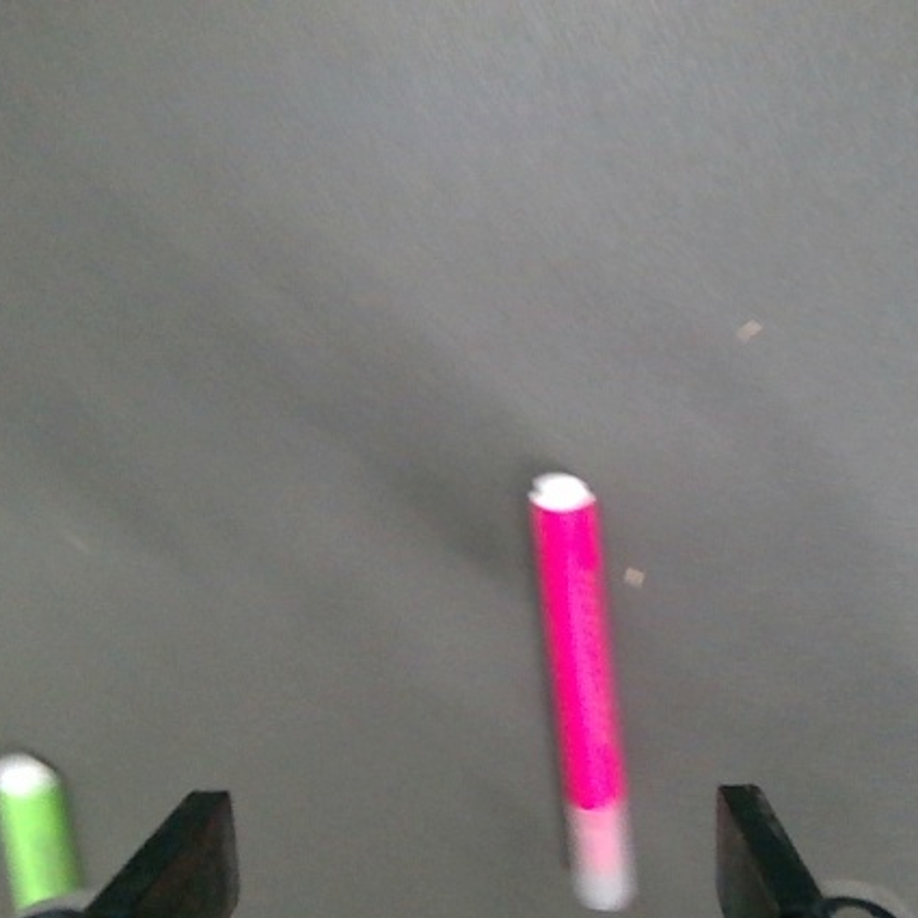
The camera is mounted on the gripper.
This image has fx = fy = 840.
If the end effector wanted to touch the pink marker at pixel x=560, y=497, how should it shift along each of its own axes in meters? Leave out the unit. Count right and down and forward as positive. Answer: [+0.018, -0.065, +0.063]
